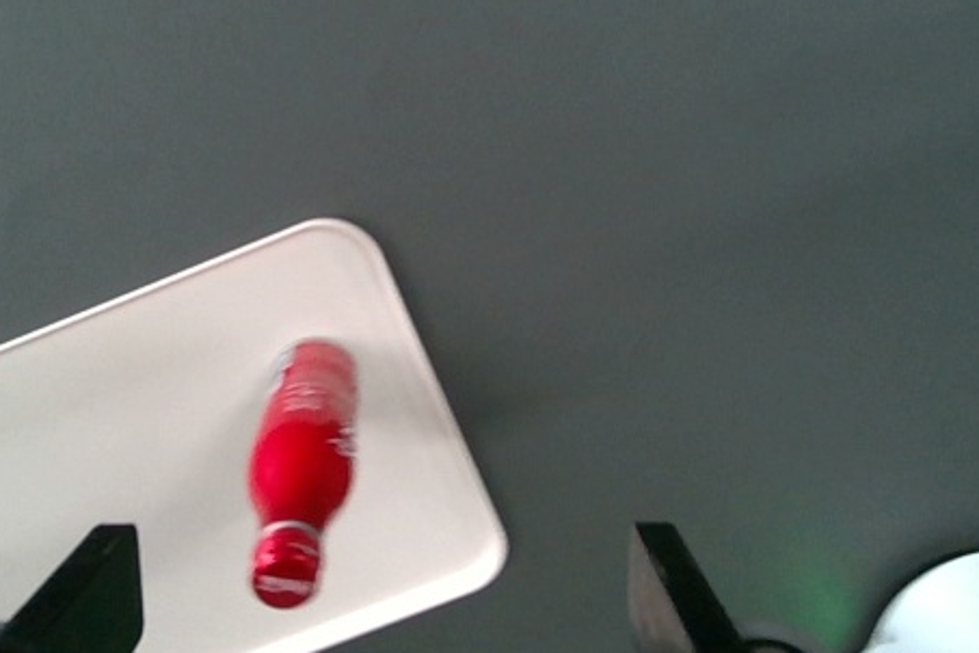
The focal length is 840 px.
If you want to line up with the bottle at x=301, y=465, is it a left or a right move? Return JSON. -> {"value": "left"}
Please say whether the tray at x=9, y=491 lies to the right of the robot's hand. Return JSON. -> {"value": false}
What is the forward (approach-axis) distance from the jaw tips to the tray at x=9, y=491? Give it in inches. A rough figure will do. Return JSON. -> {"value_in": 12}
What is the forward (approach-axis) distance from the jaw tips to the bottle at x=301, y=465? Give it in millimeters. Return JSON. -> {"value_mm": 176}
